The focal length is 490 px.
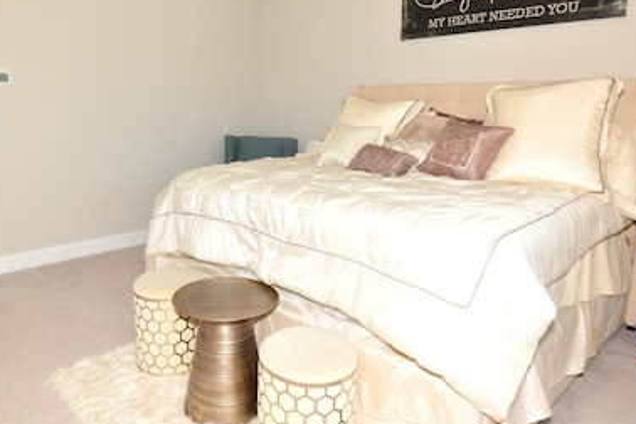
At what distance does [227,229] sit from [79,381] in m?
0.97

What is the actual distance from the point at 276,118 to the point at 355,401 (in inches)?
140

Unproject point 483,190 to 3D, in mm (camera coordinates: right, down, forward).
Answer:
(768, -113, 2446)

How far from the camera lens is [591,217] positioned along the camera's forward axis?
2.35 meters

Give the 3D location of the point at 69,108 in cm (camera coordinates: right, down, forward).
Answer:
(-204, -85, 373)

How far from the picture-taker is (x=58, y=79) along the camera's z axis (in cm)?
360

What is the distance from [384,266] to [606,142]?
1725 mm

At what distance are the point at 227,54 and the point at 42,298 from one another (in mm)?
2929

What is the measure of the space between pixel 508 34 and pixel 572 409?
2396 millimetres

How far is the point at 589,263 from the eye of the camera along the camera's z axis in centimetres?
241

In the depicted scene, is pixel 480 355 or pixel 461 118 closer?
pixel 480 355

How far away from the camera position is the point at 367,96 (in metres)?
4.17

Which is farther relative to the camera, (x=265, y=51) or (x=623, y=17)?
(x=265, y=51)

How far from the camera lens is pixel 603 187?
2584 millimetres

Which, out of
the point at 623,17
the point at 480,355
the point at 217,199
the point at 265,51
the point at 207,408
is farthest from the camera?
the point at 265,51

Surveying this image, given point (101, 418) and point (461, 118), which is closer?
point (101, 418)

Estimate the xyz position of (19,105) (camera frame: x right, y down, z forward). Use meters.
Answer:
(-2.28, -0.81, 3.43)

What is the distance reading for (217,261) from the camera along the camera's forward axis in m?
2.43

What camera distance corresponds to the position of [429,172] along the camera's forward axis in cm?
293

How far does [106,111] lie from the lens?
397 cm

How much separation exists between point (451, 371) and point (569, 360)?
914 millimetres

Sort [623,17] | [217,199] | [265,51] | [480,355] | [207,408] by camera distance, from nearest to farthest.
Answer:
[480,355]
[207,408]
[217,199]
[623,17]
[265,51]

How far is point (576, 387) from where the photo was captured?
2540 mm
